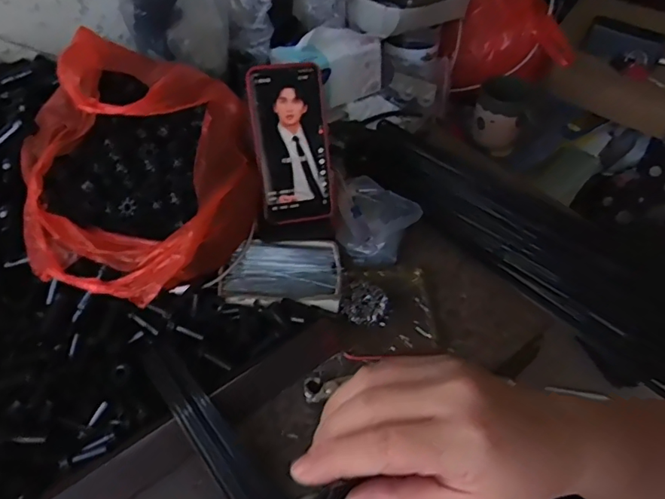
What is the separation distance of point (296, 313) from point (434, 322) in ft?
0.51

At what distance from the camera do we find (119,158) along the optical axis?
523 millimetres

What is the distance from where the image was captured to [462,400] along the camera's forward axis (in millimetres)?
226

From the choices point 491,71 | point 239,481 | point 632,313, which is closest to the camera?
point 239,481

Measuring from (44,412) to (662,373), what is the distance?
59.4cm

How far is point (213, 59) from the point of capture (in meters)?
0.74

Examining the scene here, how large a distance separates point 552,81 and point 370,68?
35.6 cm

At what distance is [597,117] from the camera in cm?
102.9

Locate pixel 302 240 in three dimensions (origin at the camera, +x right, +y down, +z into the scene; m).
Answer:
(-0.034, -0.011, 0.594)

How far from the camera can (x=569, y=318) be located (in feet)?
1.91

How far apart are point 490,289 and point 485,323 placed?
0.169 ft

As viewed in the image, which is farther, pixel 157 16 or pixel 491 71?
pixel 491 71

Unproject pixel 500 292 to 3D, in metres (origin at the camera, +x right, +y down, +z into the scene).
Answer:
(0.193, 0.049, 0.611)

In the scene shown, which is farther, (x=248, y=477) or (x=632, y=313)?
(x=632, y=313)

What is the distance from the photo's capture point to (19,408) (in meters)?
0.44

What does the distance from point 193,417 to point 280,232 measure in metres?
0.22

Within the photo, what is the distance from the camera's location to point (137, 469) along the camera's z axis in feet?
1.41

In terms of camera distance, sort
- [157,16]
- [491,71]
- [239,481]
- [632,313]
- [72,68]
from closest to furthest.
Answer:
[239,481] < [72,68] < [632,313] < [157,16] < [491,71]

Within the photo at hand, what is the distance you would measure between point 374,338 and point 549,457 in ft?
1.05

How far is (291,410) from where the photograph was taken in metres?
0.50

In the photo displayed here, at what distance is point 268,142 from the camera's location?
556 mm

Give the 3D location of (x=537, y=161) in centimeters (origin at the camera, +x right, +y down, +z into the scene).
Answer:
(36.2, -15.5, 93.9)

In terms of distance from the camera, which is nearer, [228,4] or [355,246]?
[355,246]
